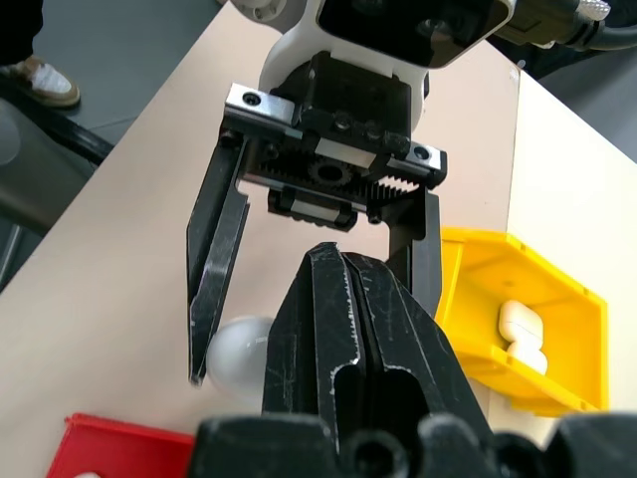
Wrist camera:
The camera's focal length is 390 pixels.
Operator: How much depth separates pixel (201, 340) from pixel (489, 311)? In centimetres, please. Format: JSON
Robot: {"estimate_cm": 27.7}
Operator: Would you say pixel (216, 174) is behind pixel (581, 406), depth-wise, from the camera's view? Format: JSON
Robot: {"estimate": false}
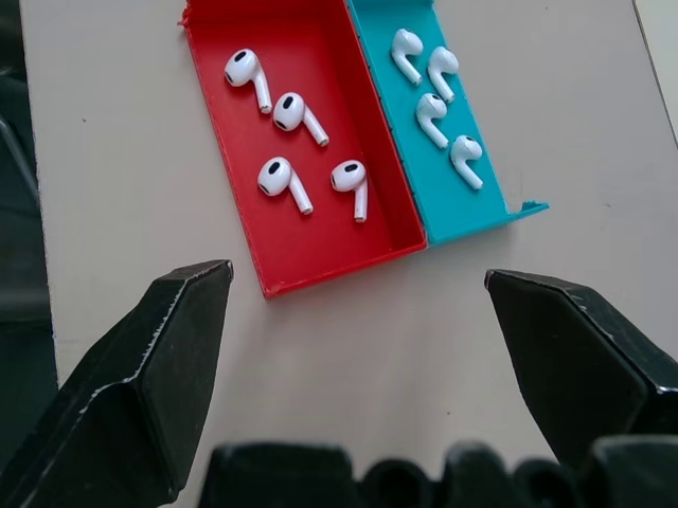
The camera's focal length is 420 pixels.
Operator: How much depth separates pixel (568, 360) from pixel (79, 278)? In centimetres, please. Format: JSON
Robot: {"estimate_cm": 10.0}
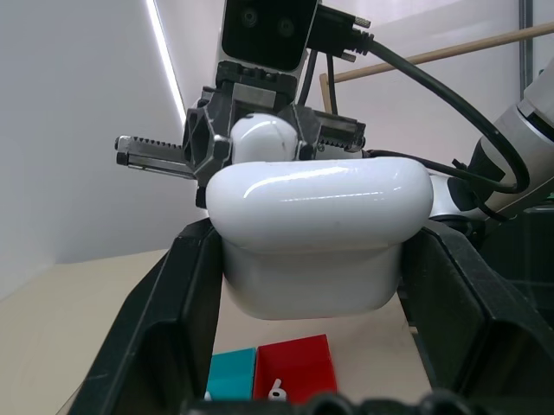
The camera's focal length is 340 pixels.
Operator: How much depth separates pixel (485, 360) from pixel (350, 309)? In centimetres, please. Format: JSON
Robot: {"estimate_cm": 3.0}
